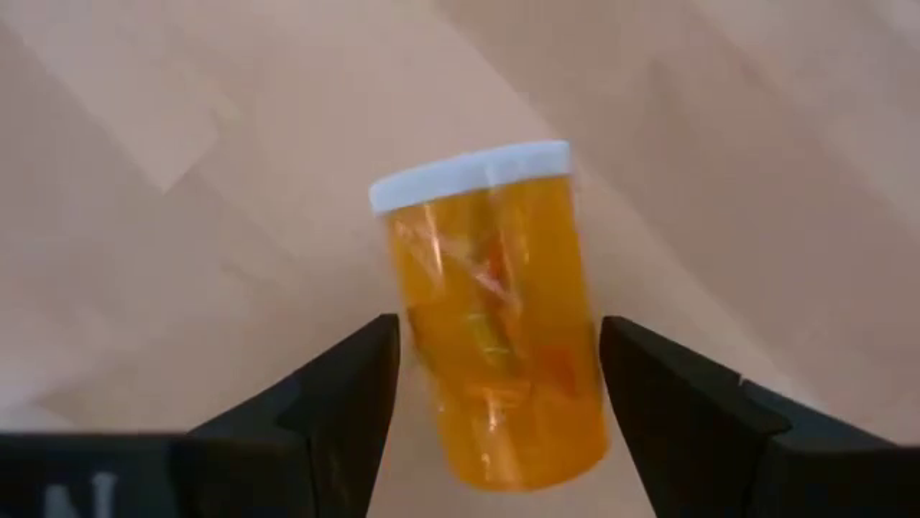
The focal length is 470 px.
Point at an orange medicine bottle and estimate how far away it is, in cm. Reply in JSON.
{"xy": [495, 317], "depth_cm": 9.0}
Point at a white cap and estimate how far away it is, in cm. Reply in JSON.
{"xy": [467, 171], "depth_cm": 8.9}
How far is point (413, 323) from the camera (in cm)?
9.8
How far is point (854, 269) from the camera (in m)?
0.116
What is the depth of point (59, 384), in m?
0.130
